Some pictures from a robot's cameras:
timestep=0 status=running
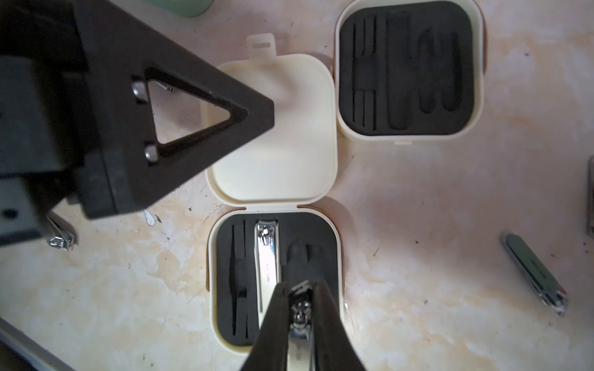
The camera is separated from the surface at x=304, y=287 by 92 millimetres.
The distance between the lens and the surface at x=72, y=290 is 202 millimetres.
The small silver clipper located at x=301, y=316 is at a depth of 88 millimetres.
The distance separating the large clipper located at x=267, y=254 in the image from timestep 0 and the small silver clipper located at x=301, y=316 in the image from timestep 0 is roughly 83 millimetres.
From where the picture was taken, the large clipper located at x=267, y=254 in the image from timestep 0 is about 167 millimetres away.
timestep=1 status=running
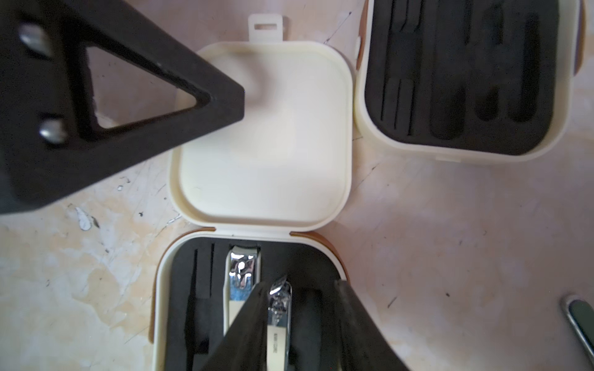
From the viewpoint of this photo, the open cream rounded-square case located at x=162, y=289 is 122 millimetres away.
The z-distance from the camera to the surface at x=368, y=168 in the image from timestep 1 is 130 millimetres.
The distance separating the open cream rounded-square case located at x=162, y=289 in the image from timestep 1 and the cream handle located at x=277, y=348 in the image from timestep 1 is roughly 73 millimetres.
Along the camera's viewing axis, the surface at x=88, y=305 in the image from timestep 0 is 199 millimetres out.
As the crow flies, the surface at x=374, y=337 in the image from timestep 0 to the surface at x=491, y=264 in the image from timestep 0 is 107 millimetres.
